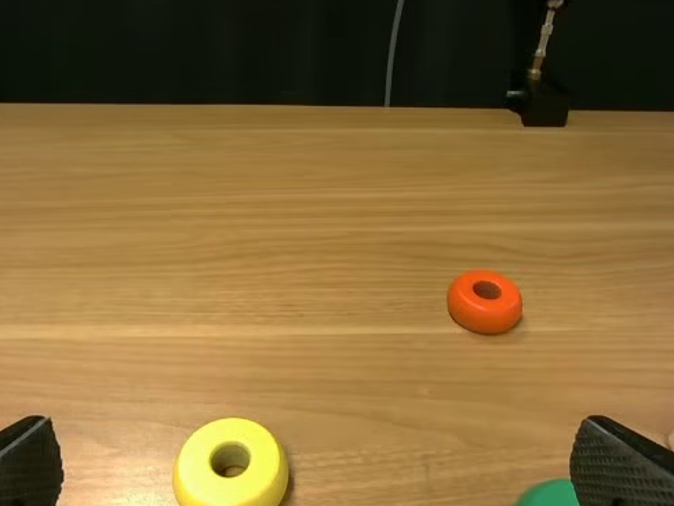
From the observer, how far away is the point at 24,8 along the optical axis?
0.60 m

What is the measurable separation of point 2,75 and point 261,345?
56.9 cm

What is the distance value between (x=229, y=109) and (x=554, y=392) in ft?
1.43

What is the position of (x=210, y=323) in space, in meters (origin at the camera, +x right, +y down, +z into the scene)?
(-0.075, 0.042, 0.316)

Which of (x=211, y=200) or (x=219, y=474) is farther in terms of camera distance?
(x=211, y=200)

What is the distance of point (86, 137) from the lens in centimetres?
50.9

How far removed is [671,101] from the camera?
2.361 ft

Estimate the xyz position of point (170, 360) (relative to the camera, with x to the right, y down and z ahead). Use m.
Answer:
(-0.092, 0.059, 0.291)

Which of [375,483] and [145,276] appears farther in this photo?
[145,276]

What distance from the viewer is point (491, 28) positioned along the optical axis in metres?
0.65

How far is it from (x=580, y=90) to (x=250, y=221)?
0.52m

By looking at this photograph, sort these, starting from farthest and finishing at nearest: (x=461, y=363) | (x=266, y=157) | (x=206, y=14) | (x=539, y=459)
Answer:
1. (x=206, y=14)
2. (x=266, y=157)
3. (x=461, y=363)
4. (x=539, y=459)

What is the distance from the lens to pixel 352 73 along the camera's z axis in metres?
0.67

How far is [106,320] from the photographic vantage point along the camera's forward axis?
0.31 m

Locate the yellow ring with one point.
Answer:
[230,474]

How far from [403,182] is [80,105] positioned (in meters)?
0.36

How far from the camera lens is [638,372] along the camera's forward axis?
0.30 meters

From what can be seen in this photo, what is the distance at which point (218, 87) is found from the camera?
0.67 metres
